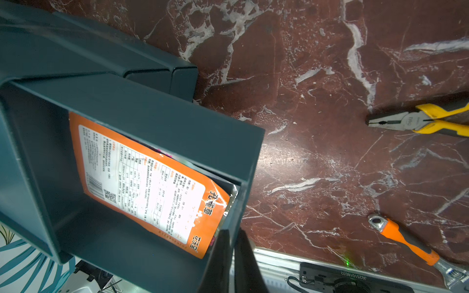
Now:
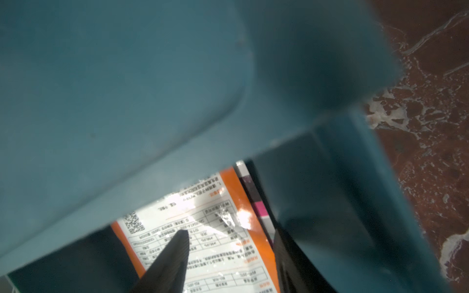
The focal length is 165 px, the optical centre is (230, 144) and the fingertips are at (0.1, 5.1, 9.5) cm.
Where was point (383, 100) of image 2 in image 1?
[233, 7]
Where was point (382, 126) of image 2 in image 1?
[247, 24]
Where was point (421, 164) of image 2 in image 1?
[289, 25]
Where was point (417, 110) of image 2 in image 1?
out of view
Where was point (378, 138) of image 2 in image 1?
[252, 35]
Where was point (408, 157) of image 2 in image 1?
[278, 28]
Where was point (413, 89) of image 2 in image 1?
out of view
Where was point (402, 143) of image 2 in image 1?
[267, 23]
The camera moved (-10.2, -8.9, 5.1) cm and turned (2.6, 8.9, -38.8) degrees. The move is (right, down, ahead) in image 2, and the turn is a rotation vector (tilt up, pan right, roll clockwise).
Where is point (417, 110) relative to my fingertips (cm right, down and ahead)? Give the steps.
Match in image 1: out of view, so can't triangulate
Depth ≈ 18.3 cm
Right of the camera ≈ 20.9 cm
Down from the camera ≈ -3.5 cm
From the fingertips = (right, down, depth) - fingertips = (20.9, -3.5, 18.3) - (0.1, 5.1, 9.5) = (20.8, -8.6, 8.8) cm
Would the fingertips close on that exact spot? no
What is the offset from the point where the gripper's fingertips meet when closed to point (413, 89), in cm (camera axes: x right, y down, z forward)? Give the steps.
Match in image 1: out of view, so can't triangulate
Depth ≈ 18.2 cm
Right of the camera ≈ 20.3 cm
Down from the camera ≈ -5.7 cm
From the fingertips = (right, down, depth) - fingertips = (20.3, -5.7, 18.2) - (0.1, 5.1, 9.5) = (20.2, -10.8, 8.7) cm
Would the fingertips close on that exact spot? no
